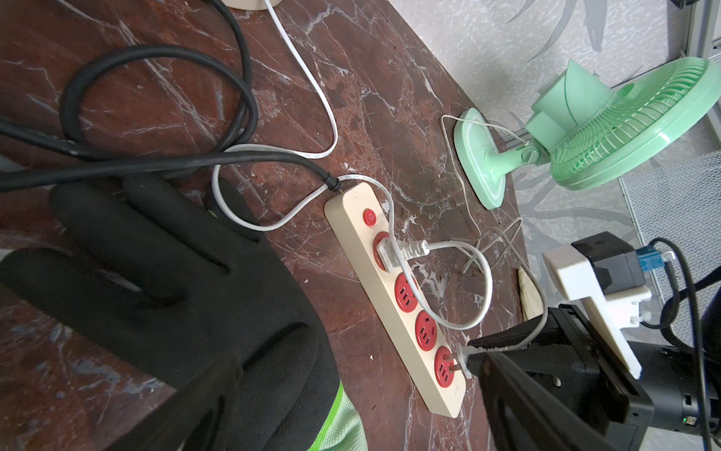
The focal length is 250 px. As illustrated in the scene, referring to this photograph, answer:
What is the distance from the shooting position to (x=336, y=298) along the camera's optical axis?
0.229 meters

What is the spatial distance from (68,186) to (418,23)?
587mm

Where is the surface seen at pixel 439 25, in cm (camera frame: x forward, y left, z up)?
(51.2, -16.5, 37.8)

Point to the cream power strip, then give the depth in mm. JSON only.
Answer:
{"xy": [351, 235], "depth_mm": 232}

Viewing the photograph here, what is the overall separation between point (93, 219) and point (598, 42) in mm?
867

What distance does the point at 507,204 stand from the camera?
654mm

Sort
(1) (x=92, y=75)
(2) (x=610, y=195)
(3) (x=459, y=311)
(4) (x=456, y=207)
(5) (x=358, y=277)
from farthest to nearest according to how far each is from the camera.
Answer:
(2) (x=610, y=195) > (4) (x=456, y=207) > (3) (x=459, y=311) > (5) (x=358, y=277) > (1) (x=92, y=75)

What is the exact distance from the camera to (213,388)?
0.265ft

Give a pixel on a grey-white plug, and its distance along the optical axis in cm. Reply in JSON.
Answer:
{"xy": [463, 353], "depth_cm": 23.6}

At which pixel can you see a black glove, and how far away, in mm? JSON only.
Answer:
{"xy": [175, 273], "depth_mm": 140}

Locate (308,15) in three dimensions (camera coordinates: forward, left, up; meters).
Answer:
(0.290, 0.057, 0.224)

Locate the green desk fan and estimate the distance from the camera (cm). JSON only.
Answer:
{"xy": [608, 128], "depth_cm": 38.1}

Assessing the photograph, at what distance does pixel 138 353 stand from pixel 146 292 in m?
0.029

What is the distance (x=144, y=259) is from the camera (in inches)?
5.26

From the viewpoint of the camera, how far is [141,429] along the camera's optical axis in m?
0.061

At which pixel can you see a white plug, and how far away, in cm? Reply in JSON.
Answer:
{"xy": [390, 251], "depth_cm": 22.7}

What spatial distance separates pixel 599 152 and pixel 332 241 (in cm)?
43.0

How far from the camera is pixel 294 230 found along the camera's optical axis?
0.216 metres

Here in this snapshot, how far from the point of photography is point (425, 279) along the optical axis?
33.2cm

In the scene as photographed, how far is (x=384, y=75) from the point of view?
374 mm

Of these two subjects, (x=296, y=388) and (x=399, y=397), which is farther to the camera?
(x=399, y=397)

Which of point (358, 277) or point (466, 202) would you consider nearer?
point (358, 277)
